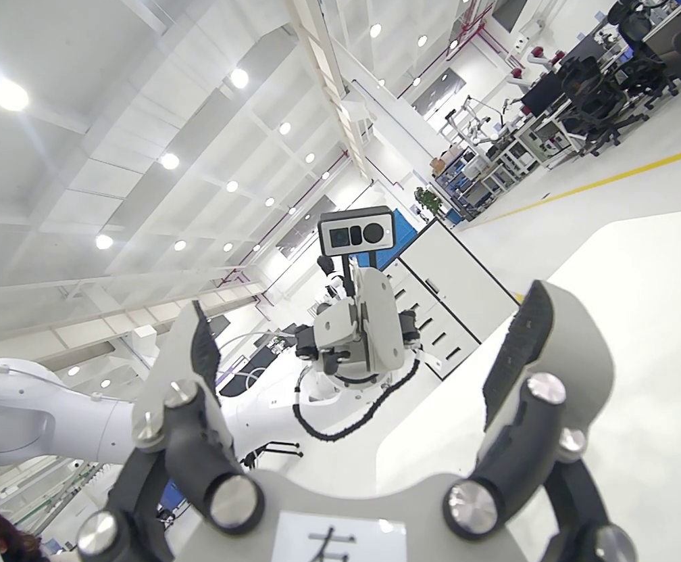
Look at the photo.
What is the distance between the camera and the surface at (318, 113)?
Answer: Somewhere near 602.5 centimetres.
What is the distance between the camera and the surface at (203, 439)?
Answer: Somewhere near 7.5 centimetres.
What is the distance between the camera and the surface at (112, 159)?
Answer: Somewhere near 361.9 centimetres.
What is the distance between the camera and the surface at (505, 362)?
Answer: Somewhere near 9.7 centimetres.
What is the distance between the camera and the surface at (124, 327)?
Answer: Somewhere near 552.5 centimetres.
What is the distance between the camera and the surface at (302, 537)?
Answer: Somewhere near 5.7 centimetres.
